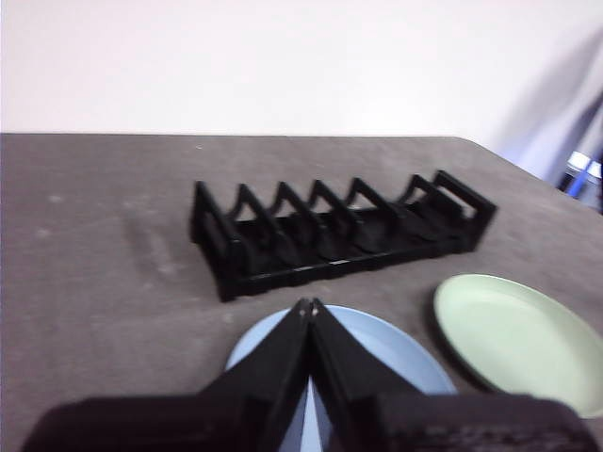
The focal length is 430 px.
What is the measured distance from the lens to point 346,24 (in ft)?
2.65

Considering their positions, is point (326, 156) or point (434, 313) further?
point (326, 156)

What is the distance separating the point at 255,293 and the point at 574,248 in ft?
1.90

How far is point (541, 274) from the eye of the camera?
63.4 cm

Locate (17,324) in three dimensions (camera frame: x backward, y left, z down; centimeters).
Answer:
(-36.3, 24.6, 8.3)

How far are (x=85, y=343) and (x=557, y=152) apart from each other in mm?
1604

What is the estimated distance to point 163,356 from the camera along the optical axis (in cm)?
36.9

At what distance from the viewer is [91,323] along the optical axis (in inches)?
15.01

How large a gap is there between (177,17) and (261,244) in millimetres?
406

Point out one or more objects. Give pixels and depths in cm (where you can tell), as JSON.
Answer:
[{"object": "rack", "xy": [330, 231]}, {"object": "blue plate", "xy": [394, 350], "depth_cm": 41.9}, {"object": "green plate", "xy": [518, 340], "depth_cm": 49.4}]

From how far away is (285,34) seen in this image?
76.0cm

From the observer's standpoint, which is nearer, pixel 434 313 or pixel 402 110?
pixel 434 313

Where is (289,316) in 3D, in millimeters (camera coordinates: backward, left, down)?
(-116, 5, 24)

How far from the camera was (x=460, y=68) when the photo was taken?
102.6 centimetres

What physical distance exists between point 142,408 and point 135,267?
429 mm

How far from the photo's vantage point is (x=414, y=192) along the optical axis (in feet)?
2.15

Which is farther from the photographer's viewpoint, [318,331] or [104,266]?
[104,266]

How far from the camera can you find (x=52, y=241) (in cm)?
45.6
